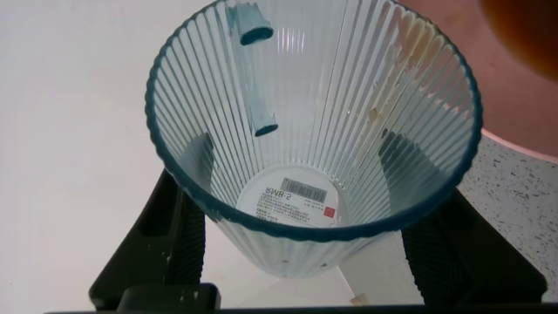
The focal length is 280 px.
Who's closer to the camera, the spot at (92, 226) or the spot at (506, 259)?
Answer: the spot at (506, 259)
Camera distance of the spot at (508, 98)?
Answer: 5.5 inches
So how far away from us is the spot at (460, 283) in this picture?
Answer: 2.7 inches
Which is nearest the camera out of the spot at (158, 233) and the spot at (443, 30)?
Answer: the spot at (158, 233)
Depth estimate for the spot at (97, 72), please.
Answer: 12.4 inches
